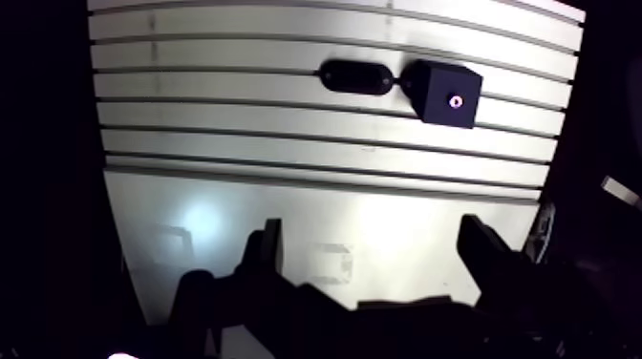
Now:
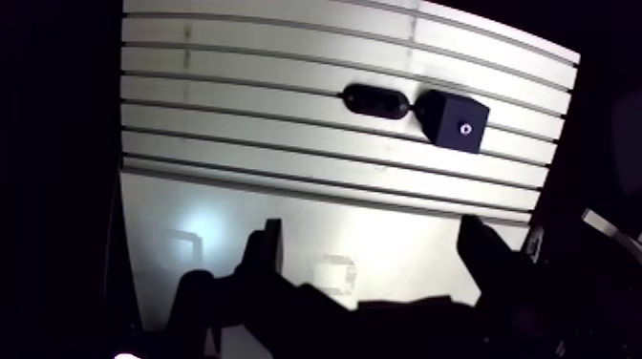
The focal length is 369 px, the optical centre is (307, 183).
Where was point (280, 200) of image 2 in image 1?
[267, 189]
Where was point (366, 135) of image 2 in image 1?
[350, 114]
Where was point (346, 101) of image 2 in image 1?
[323, 79]
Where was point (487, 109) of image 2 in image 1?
[480, 77]
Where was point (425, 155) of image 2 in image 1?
[416, 132]
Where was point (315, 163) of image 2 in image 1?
[298, 148]
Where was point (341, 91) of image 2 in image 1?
[317, 68]
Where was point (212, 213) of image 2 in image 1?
[200, 206]
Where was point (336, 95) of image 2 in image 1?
[313, 73]
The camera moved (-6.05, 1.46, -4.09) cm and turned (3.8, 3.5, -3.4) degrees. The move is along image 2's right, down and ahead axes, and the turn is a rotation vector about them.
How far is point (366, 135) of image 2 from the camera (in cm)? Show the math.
In image 1: (350, 114)
Lens distortion: small
Without the rotation = (350, 114) rotated by (-3.8, -3.5, 3.4) degrees = (330, 141)
Disparity in x = 330 − 366 = -36 px
Pixels from centre = 330 − 307 = 23 px
Depth = (focal length × move right − pixels from centre × move ahead) / disparity = (369 × (-6.05) − 23 × (-4.09)) / (-36) = (-2232.45 − (-94.07)) / (-36) = -2138.38 / (-36) = 59.4 cm
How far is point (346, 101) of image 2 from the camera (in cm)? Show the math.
In image 1: (323, 79)
Lens distortion: small
Without the rotation = (323, 79) rotated by (-3.8, -3.5, 3.4) degrees = (306, 106)
Disparity in x = 306 − 346 = -40 px
Pixels from centre = 306 − 307 = -1 px
Depth = (focal length × move right − pixels from centre × move ahead) / disparity = (369 × (-6.05) − (-1) × (-4.09)) / (-40) = (-2232.45 − 4.09) / (-40) = -2236.54 / (-40) = 55.9 cm
